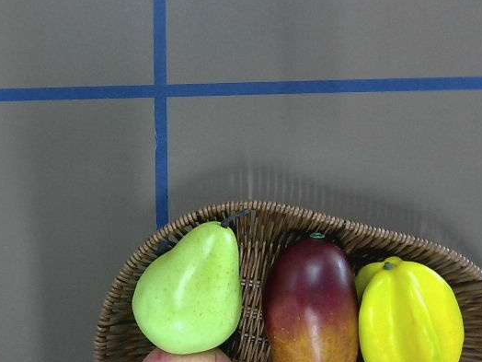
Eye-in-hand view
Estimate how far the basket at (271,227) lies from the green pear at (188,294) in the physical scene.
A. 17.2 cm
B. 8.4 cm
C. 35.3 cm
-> B. 8.4 cm
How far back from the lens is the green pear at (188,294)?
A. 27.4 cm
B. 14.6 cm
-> A. 27.4 cm
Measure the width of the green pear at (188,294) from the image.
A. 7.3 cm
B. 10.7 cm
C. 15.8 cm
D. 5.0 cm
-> A. 7.3 cm
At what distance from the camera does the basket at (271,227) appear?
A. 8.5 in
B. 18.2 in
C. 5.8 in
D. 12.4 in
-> D. 12.4 in
